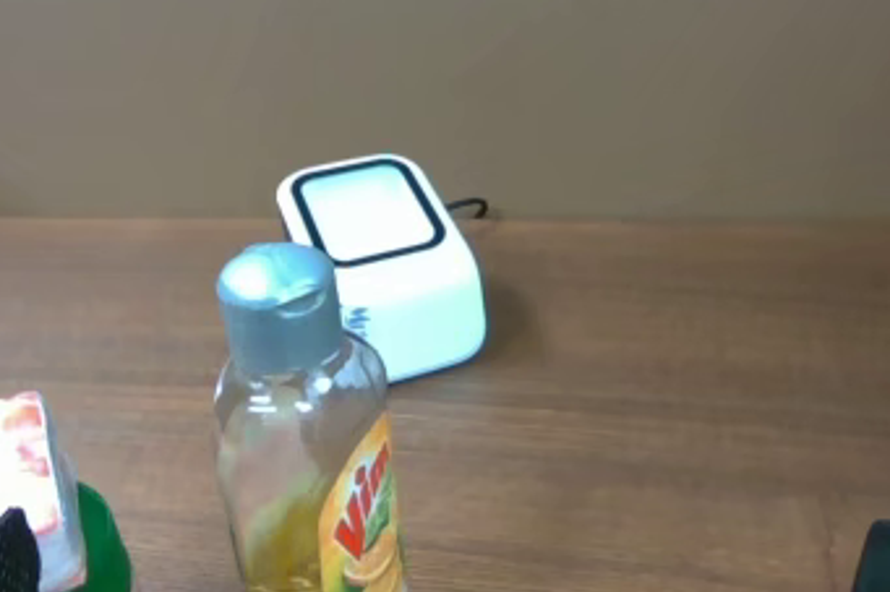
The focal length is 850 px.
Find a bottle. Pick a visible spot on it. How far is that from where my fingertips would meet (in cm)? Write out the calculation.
Where the fingertips would meet: at (443, 561), depth ≈ 9.5 cm
Bottle: at (306, 465), depth ≈ 22.8 cm
Ahead = object depth - fingertip depth = 22.8 - 9.5 = 13.3 cm
Right of the fingertips ≈ -3.7 cm
Down from the fingertips ≈ 2.3 cm
Straight-line distance = √(ahead² + right² + down²) = √(13.3² + (-3.7)² + 2.3²) = 14.0 cm
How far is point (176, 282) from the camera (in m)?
0.588
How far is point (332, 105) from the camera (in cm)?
62.4
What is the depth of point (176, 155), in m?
0.670
